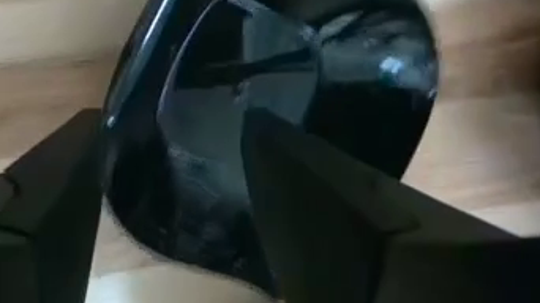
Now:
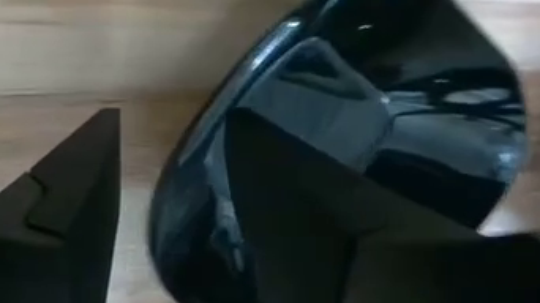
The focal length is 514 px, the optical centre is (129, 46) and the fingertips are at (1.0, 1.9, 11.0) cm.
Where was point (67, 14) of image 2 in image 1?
out of view
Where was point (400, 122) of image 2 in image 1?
[326, 48]
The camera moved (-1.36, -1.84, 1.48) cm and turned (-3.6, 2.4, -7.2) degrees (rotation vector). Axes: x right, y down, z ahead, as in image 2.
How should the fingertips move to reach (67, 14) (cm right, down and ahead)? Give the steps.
Match in image 1: out of view, so can't triangulate
Depth ~ 11.0 cm
Right of the camera = (x - centre x) * depth / focal length = (67 - 129) * 11.0 / 514 = -1.3 cm
Down from the camera = (y - centre y) * depth / focal length = (14 - 46) * 11.0 / 514 = -0.7 cm
From the fingertips = (right, down, depth) - fingertips = (-1.3, -0.7, 11.0) - (1.0, 1.9, 11.0) = (-2.3, -2.6, 0.0) cm
Would closing now pinch that exact spot? no
